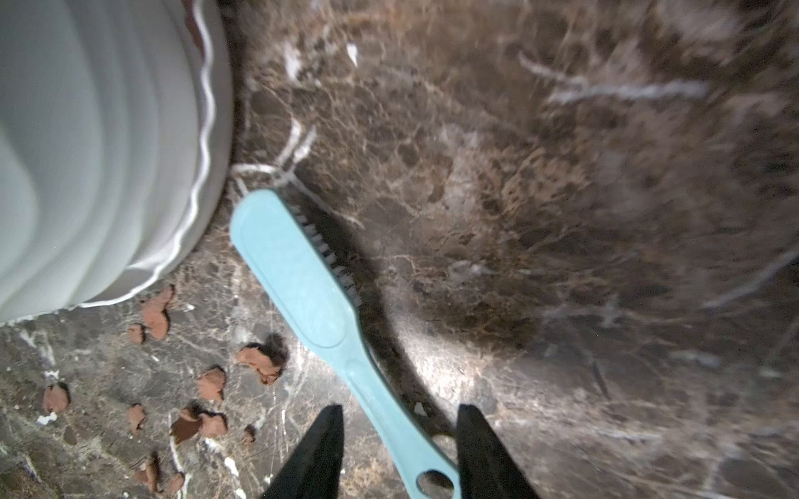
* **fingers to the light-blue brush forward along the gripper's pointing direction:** 4.7 cm
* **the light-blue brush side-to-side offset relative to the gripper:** 4.8 cm left
